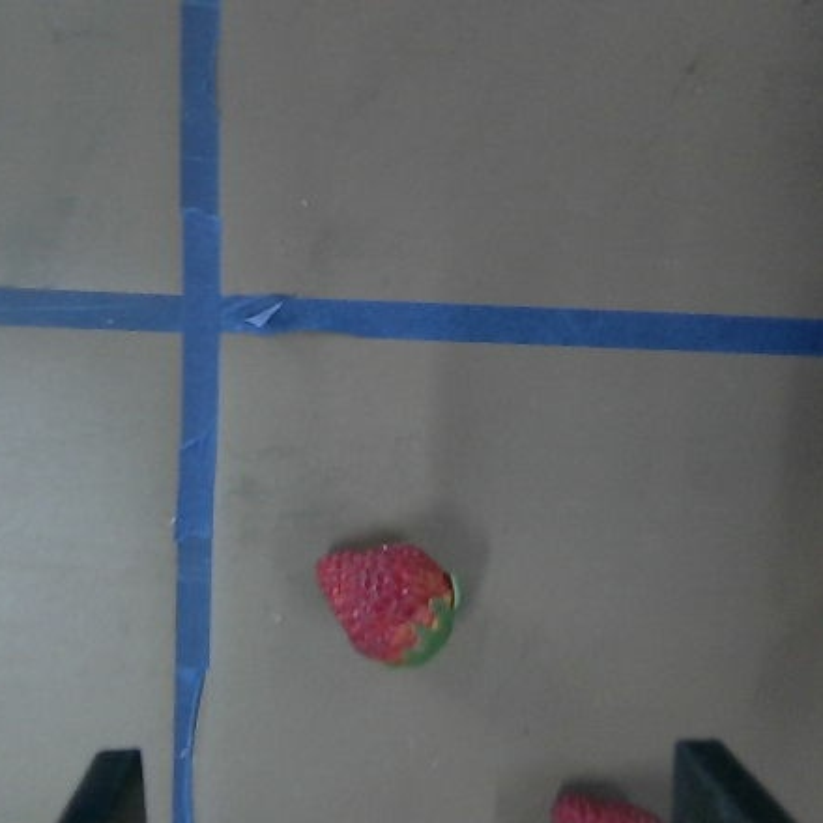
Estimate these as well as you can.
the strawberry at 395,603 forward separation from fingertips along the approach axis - 60 millimeters
